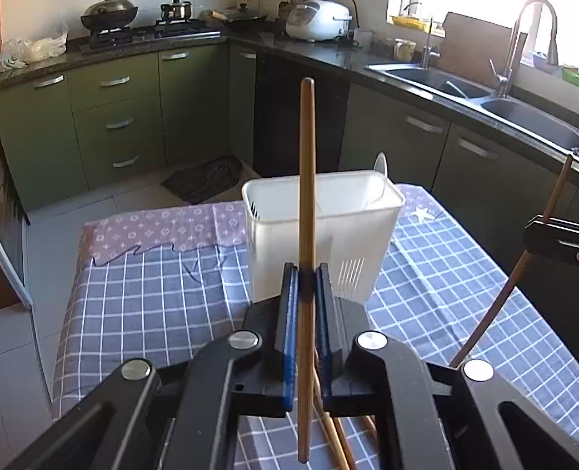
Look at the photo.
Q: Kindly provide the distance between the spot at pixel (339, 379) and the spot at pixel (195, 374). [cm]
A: They're about 3.3 cm apart.
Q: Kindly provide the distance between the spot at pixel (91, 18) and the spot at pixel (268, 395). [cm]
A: They're about 184.8 cm apart.
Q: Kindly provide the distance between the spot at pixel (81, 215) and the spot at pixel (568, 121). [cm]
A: They're about 226.1 cm apart.
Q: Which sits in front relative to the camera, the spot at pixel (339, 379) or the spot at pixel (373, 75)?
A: The spot at pixel (339, 379) is closer to the camera.
